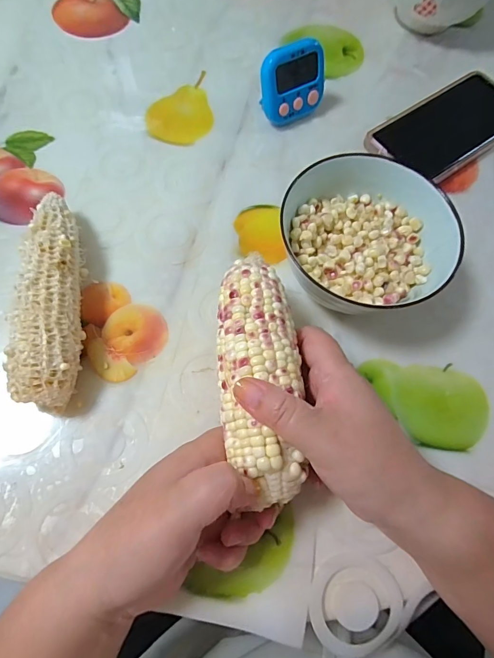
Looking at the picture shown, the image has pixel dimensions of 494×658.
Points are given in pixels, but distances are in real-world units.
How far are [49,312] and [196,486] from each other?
16.0 cm

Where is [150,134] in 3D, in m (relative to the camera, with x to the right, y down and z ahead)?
(-0.093, -0.184, 0.367)

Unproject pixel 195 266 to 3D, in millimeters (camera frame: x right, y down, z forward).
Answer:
(-44, -51, 318)

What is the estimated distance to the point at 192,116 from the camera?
380mm

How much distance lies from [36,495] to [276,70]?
1.273ft

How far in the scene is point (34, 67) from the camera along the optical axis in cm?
39.1

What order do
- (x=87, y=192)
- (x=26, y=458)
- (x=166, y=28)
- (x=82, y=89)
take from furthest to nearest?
1. (x=166, y=28)
2. (x=82, y=89)
3. (x=87, y=192)
4. (x=26, y=458)

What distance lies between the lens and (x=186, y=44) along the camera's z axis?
41.5 cm

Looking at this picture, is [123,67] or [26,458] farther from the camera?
[123,67]

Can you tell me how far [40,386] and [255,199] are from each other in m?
0.236

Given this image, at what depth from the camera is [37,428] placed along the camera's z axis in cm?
26.1

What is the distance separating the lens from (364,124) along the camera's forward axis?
39.5 centimetres

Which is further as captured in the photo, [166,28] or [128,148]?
[166,28]

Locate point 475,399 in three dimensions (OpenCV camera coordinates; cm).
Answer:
(17.3, 5.4, 29.4)

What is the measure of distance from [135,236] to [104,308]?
0.071 m

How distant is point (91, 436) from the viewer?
26.1 cm

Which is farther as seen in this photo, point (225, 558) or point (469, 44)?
point (469, 44)

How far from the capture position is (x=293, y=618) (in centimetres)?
22.7

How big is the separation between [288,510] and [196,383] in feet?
0.359

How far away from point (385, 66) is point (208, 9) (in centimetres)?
20.8

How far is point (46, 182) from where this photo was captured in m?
0.340

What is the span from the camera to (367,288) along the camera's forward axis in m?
0.277

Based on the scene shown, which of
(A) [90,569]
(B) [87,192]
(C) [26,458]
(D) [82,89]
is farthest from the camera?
(D) [82,89]
